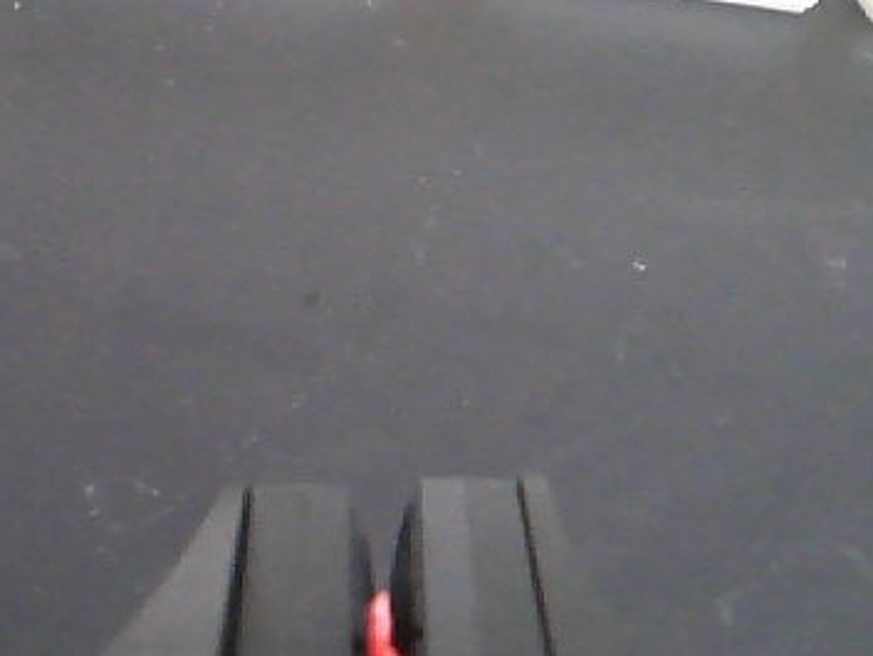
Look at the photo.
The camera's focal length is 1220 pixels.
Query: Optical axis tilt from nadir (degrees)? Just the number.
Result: 45
